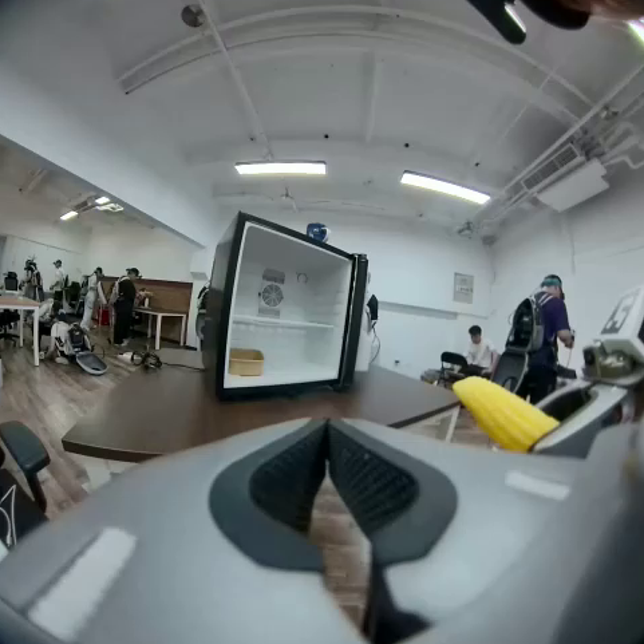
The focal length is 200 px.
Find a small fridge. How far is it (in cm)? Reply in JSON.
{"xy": [285, 295], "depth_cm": 80.1}
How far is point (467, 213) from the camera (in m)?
3.051
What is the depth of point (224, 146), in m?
2.376
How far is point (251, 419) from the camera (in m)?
0.433
